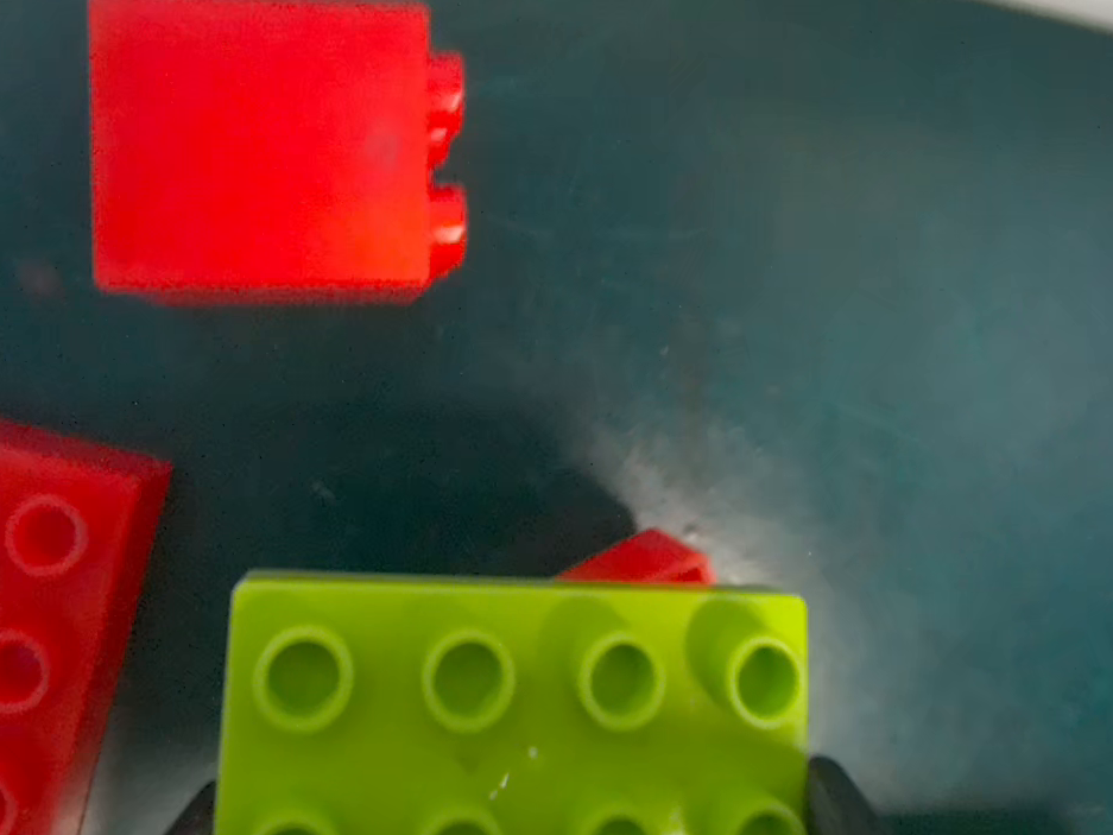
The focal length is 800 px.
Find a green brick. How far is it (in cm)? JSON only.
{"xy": [497, 750], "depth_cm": 8.2}
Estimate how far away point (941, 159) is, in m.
0.142
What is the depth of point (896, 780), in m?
0.141
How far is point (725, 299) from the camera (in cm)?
13.5
